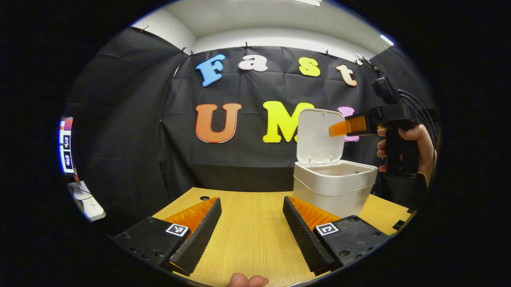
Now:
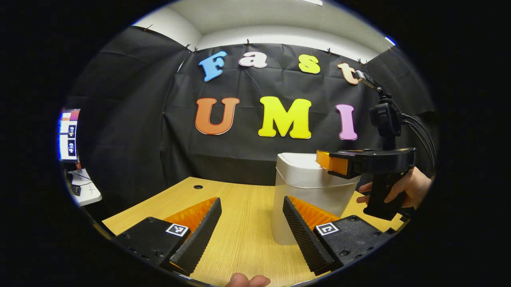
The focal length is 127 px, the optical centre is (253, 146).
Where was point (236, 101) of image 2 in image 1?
[238, 106]
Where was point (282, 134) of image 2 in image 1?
[287, 139]
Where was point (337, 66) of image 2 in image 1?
[336, 68]
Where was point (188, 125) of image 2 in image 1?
[188, 133]
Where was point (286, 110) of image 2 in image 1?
[290, 114]
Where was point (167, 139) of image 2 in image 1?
[166, 148]
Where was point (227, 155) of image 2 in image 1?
[232, 163]
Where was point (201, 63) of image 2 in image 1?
[198, 67]
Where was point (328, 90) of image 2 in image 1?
[329, 93]
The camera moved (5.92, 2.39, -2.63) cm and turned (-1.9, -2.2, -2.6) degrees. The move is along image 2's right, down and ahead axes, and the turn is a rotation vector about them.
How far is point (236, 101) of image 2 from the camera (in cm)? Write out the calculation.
Match in image 1: (238, 106)
Lens distortion: too large to triangulate
Depth ≈ 79.4 cm
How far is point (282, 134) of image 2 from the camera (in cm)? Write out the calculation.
Match in image 1: (287, 139)
Lens distortion: small
Without the rotation = (287, 139) rotated by (1.9, 2.2, 2.6) degrees = (293, 136)
Shift in x = 293 − 282 = 11 px
Pixels from centre = 293 − 253 = 40 px
Depth = (focal length × move right − pixels from centre × move ahead) / shift = (127 × 5.92 − 40 × (-2.63)) / 11 = (751.84 − (-105.2)) / 11 = 857.04 / 11 = 77.9 cm
